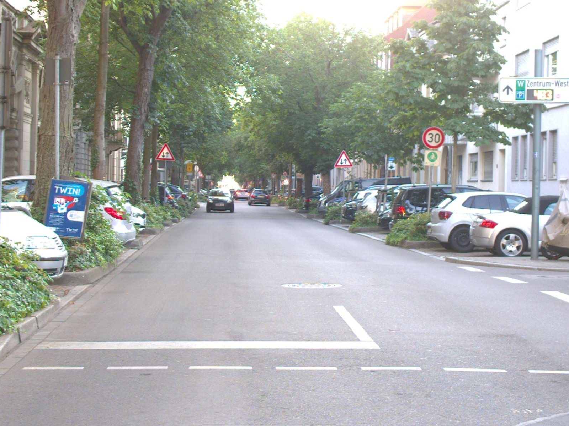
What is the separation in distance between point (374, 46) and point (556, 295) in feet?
160

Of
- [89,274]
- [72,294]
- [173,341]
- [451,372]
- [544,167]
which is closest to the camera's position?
[451,372]

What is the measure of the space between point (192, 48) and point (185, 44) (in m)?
0.51

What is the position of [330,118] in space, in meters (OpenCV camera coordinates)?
(2.50, -5.07, 65.66)

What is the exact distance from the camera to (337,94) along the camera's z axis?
210 ft

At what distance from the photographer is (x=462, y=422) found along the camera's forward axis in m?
7.89

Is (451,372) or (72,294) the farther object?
(72,294)

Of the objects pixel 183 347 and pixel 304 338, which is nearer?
pixel 183 347

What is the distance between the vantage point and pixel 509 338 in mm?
12150

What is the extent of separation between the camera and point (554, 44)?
145ft

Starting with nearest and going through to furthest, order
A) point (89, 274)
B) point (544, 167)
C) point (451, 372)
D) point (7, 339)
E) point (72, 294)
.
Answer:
point (451, 372) → point (7, 339) → point (72, 294) → point (89, 274) → point (544, 167)

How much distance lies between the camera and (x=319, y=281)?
714 inches

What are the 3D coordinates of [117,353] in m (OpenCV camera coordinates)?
(-1.49, 1.25, 10.86)

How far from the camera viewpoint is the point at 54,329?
41.6 feet

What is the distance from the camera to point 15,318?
11.4m

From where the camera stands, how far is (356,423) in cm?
784

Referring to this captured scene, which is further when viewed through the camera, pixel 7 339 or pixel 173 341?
pixel 173 341

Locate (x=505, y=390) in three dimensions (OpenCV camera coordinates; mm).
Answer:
(1654, 1318, 9138)

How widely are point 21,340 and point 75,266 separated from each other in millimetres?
4821

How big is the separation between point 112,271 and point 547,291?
6616 millimetres

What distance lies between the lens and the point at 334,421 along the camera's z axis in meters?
7.92

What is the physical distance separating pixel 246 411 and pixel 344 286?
374 inches

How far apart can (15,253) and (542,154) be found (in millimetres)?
34669
